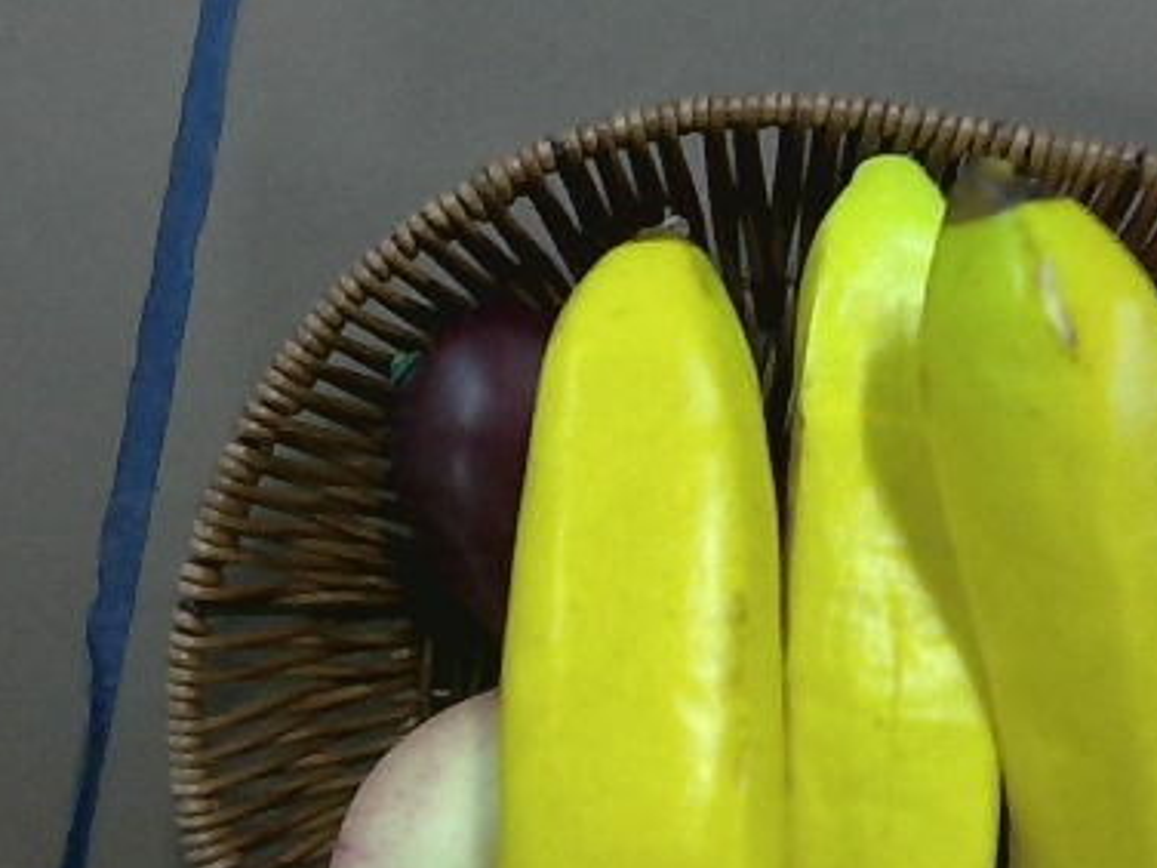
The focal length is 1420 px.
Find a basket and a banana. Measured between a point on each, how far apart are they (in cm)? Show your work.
Basket: at (300, 660), depth ≈ 28.4 cm
Banana: at (644, 647), depth ≈ 20.3 cm
Offset in the image plane ≈ 7.0 cm
Depth offset = 28.4 − 20.3 = 8.1 cm
Total distance = √(offset in the image plane² + depth offset²) = √(7.0² + 8.1²) = 10.7 cm
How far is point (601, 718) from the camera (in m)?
0.20
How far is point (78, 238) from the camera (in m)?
0.31
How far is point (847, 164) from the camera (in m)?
0.28
